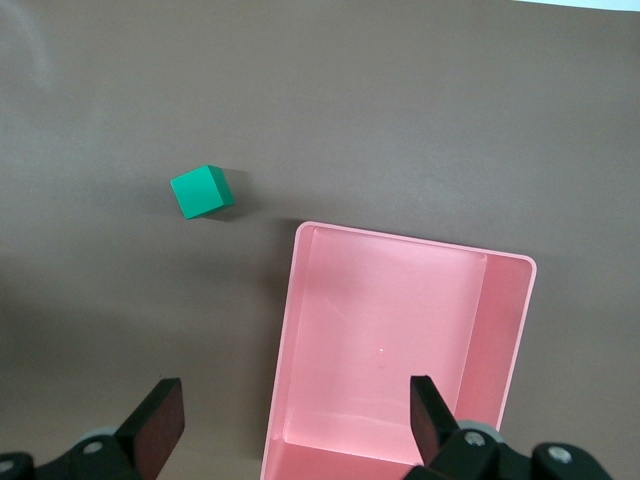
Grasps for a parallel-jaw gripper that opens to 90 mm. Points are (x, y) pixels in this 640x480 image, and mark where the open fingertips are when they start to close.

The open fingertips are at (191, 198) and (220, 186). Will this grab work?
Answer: No

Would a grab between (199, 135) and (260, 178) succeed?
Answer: No

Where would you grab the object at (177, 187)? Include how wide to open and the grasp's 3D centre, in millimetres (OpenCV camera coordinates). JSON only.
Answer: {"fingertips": [[194, 163], [217, 222]], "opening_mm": 76, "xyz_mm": [-141, -59, 469]}

